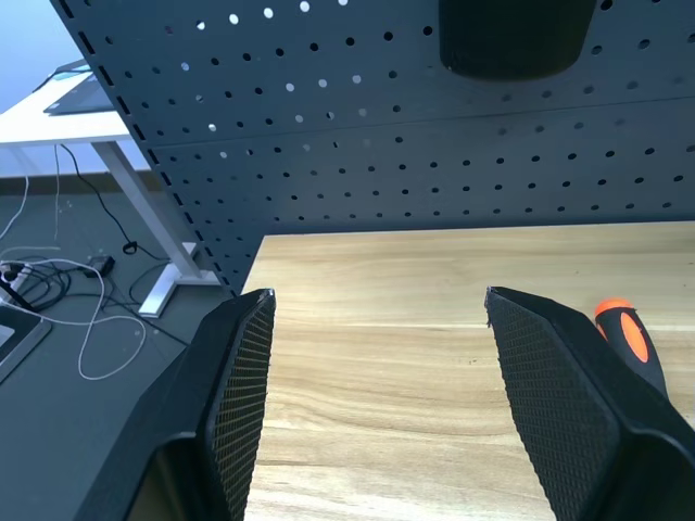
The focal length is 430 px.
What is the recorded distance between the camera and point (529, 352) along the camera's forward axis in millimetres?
81

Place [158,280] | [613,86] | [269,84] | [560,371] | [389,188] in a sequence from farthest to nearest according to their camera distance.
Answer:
[158,280] → [389,188] → [269,84] → [613,86] → [560,371]

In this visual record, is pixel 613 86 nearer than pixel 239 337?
No

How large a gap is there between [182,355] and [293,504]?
0.208 m

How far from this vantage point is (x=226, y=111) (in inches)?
13.12

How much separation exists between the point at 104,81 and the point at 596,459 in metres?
0.395

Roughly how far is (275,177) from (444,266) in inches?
6.40

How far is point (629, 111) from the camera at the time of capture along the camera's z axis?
27.0cm

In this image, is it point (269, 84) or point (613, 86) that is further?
point (269, 84)

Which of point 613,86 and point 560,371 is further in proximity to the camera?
point 613,86

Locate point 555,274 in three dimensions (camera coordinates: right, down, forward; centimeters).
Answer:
(15.0, 0.9, 30.8)

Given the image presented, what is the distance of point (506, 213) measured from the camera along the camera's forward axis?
355 mm

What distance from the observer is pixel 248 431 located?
0.075 meters

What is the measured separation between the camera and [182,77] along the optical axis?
317 mm

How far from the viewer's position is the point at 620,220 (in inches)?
13.28

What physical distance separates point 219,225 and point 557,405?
0.415 metres

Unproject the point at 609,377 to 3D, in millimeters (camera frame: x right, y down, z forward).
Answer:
(39, 17, 63)

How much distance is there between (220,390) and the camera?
6.5cm

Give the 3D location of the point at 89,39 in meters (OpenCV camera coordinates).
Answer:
(-0.188, -0.163, 0.308)

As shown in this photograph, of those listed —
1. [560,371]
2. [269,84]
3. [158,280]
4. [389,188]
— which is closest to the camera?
[560,371]

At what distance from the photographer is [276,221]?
418 mm

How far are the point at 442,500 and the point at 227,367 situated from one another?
0.204 meters
